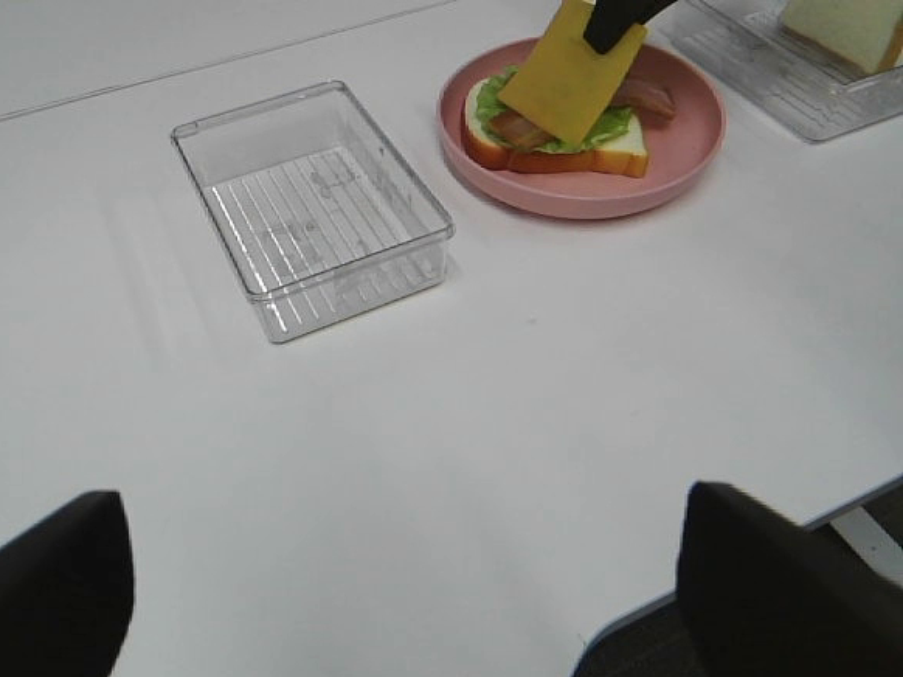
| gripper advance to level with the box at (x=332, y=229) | 43.2 centimeters |
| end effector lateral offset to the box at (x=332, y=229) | Left by 4.4 centimeters |
